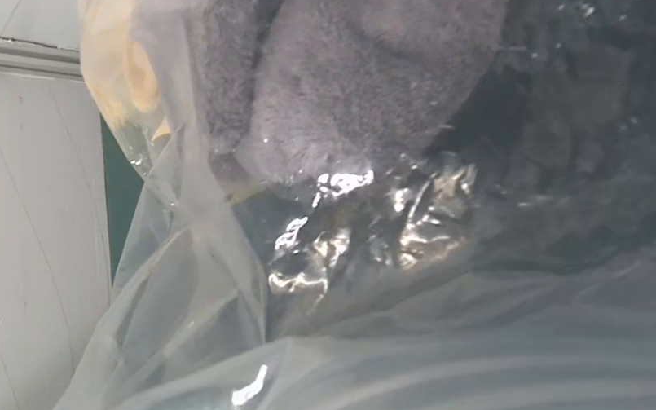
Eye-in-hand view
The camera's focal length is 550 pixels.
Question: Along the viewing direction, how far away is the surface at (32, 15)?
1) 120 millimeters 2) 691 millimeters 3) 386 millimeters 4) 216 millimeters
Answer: 2)

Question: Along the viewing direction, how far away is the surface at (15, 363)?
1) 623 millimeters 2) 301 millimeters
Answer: 1)

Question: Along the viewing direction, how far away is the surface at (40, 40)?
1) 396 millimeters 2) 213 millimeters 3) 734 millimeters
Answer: 3)

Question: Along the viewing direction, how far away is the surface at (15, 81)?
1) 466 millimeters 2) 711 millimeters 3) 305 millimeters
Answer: 2)

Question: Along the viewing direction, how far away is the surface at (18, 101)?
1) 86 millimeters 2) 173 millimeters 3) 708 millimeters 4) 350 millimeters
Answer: 3)

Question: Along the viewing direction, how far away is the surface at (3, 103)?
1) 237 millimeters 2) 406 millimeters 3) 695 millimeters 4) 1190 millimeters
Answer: 3)

